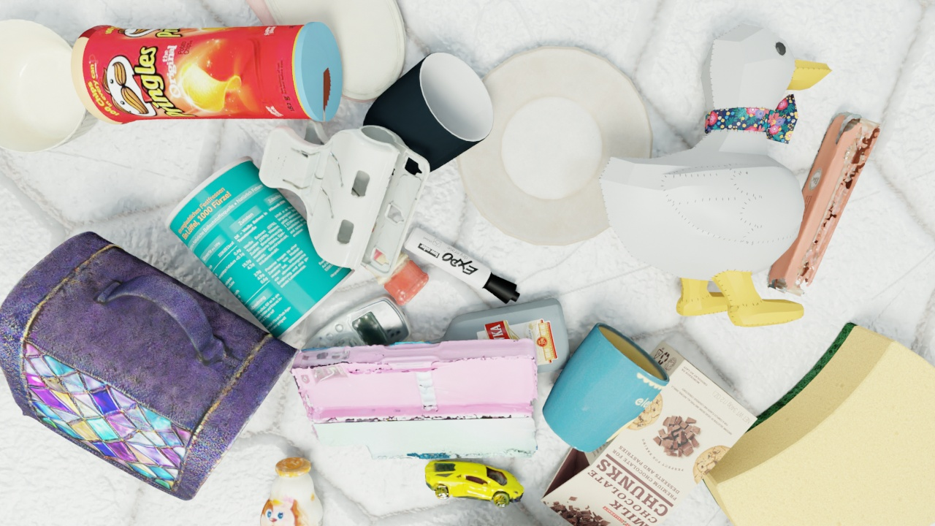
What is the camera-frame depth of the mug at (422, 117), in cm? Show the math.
Opposite edges: (365, 125), (451, 54)
True span across the line of sight ~ 10.2 cm
Span in pixels = sqrt((451 - 365)**2 + (125 - 54)**2) = 112 px
Focal length ~ 670 px
Distance = focal length * true span / span in pixels = 670 * 10.2 / 112 = 61.0 cm
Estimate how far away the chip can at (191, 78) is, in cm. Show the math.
Opposite edges: (73, 65), (341, 63)
True span across the line of sight ~ 23.4 cm
Span in pixels = sqrt((341 - 73)**2 + (65 - 63)**2) = 268 px
Distance = focal length * true span / span in pixels = 670 * 23.4 / 268 = 58.5 cm
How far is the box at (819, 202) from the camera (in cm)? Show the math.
Opposite edges: (859, 117), (780, 290)
True span across the line of sight ~ 18.8 cm
Span in pixels = sqrt((859 - 780)**2 + (290 - 117)**2) = 190 px
Distance = focal length * true span / span in pixels = 670 * 18.8 / 190 = 66.3 cm
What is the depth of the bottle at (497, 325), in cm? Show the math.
Opposite edges: (441, 340), (564, 317)
True span across the line of sight ~ 12.6 cm
Span in pixels = sqrt((564 - 441)**2 + (340 - 317)**2) = 125 px
Distance = focal length * true span / span in pixels = 670 * 12.6 / 125 = 67.5 cm
